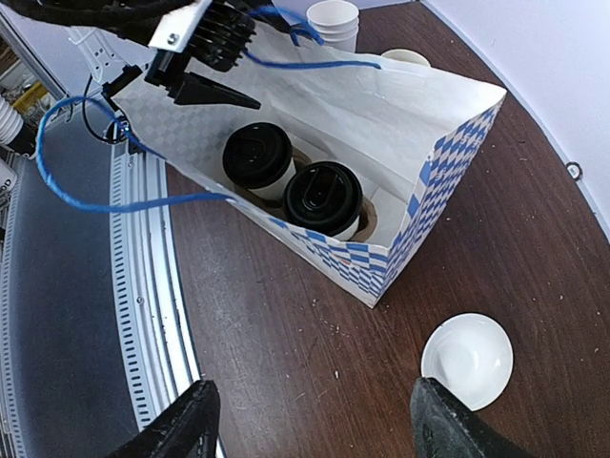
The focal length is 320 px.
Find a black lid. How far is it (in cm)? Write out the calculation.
Pixel: (257, 156)
Edges: (223, 155), (291, 155)
Span in the image = 291 - 223 = 68 px
True span ~ 8.5 cm
Depth = focal length * true span / span in the image = 320 * 8.5 / 68 = 40.0 cm
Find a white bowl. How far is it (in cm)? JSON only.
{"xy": [467, 355], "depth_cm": 36.3}
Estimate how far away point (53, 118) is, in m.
0.676
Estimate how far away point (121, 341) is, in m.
0.429
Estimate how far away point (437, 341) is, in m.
0.344
